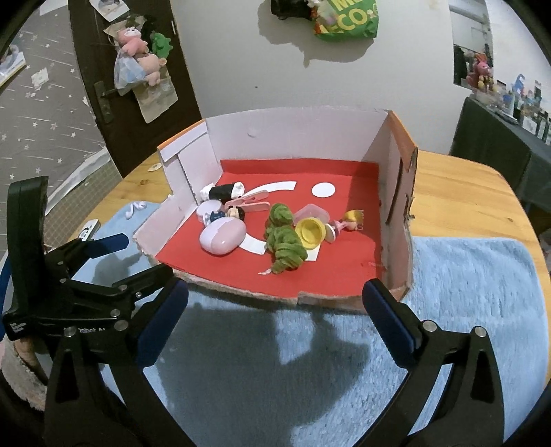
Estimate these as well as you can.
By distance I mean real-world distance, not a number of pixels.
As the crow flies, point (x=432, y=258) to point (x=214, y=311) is 23 cm.
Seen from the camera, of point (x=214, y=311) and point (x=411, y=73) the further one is point (x=411, y=73).
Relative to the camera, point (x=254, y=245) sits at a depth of 23 cm.
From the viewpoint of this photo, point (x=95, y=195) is 81 cm away.
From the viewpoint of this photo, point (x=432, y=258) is 18 cm away.
